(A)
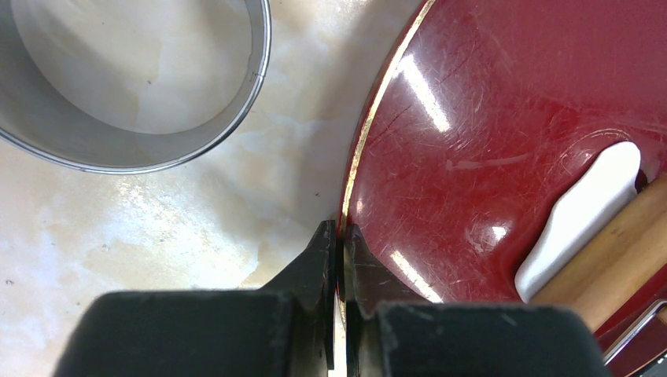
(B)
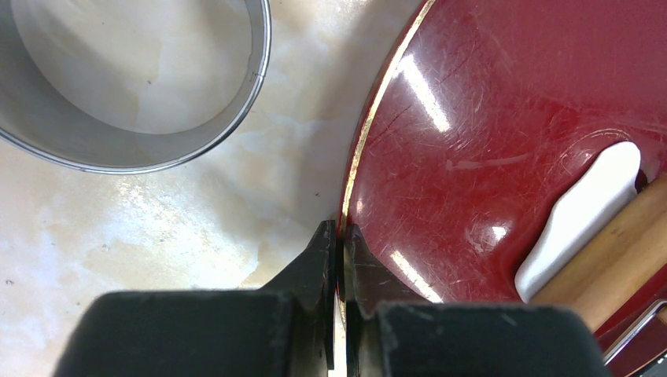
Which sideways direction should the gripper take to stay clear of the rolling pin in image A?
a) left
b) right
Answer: a) left
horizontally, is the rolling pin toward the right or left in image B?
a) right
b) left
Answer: a) right
